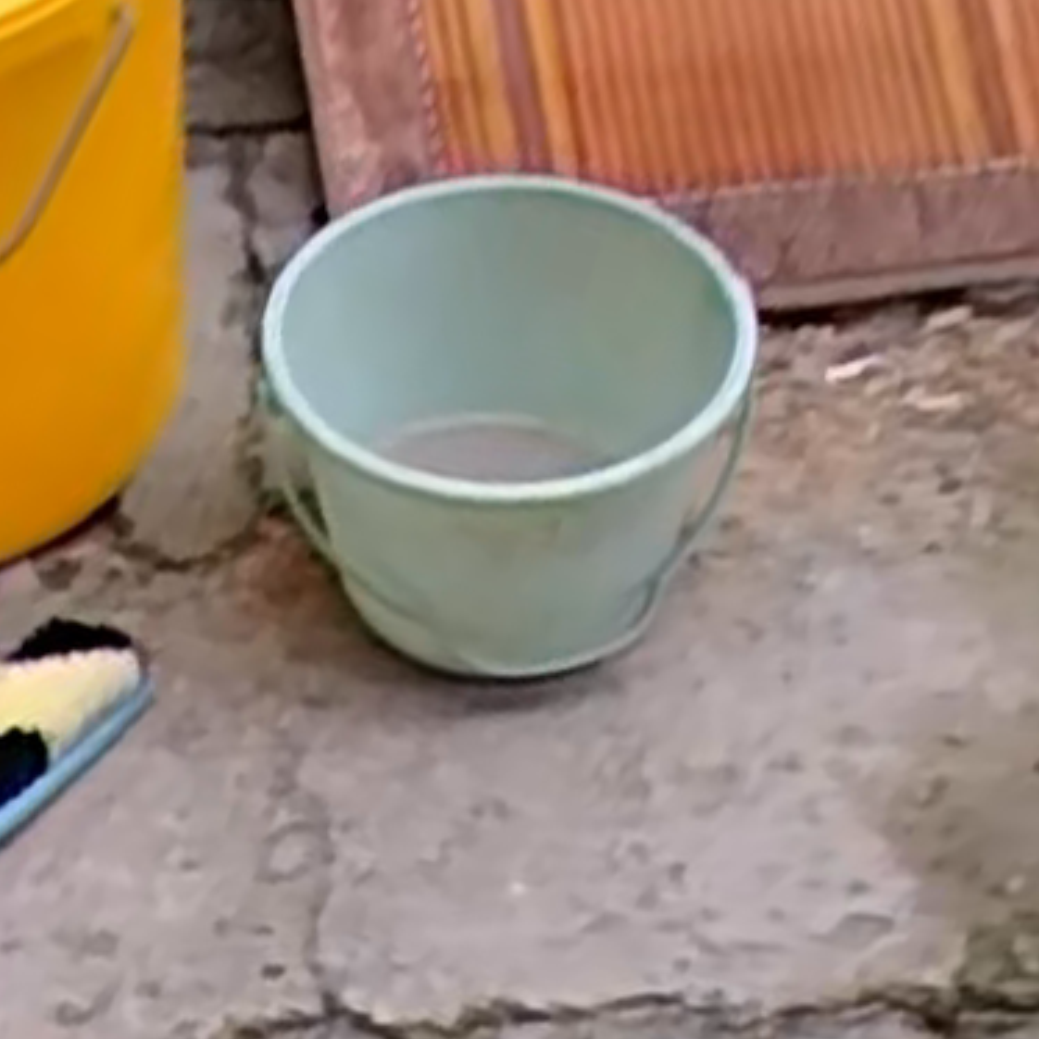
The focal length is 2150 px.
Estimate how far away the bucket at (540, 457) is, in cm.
71.8
